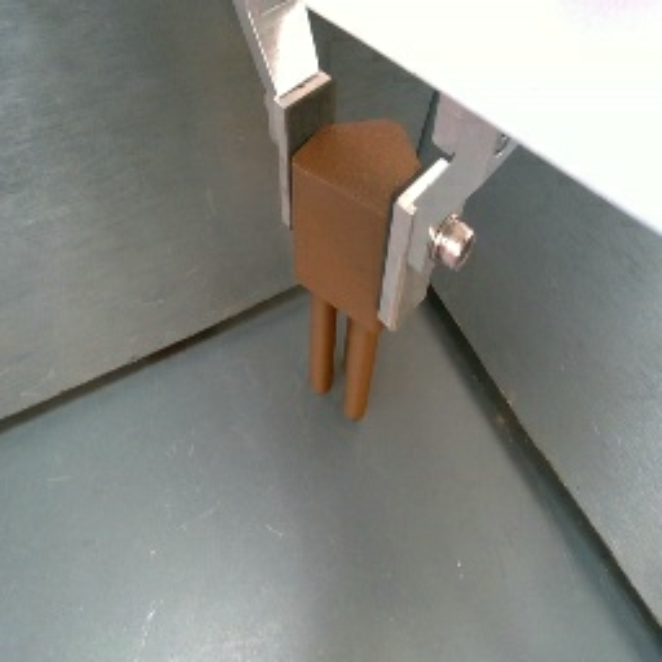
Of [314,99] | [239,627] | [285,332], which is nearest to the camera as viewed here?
[314,99]

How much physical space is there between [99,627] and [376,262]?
0.487ft

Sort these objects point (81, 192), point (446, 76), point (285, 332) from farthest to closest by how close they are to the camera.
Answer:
point (285, 332), point (81, 192), point (446, 76)

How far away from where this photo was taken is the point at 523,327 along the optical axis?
19.7cm

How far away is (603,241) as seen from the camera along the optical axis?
0.597 feet

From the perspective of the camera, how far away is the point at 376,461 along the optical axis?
19.3 cm

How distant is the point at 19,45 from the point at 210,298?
11.3 cm

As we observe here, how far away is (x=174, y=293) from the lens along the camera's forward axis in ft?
0.673

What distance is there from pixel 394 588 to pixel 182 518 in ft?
0.306

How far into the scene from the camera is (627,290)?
6.85 inches

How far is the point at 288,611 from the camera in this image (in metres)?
0.161

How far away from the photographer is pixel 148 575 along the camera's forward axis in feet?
0.541

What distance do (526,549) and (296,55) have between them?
0.176 m

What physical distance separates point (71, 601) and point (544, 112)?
0.197m

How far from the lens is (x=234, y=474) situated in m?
0.187

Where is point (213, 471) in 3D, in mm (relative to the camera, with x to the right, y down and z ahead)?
(-51, 48, 186)

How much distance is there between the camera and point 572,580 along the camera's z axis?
17.1cm

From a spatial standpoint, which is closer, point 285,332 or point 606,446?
point 606,446

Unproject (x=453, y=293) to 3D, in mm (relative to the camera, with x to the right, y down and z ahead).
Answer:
(71, -17, 220)

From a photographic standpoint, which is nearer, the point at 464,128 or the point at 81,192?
the point at 464,128

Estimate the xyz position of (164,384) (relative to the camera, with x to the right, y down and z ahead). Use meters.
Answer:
(-0.081, 0.019, 0.207)

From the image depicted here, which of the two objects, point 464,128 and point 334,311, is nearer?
point 464,128

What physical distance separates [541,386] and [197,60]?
0.203m
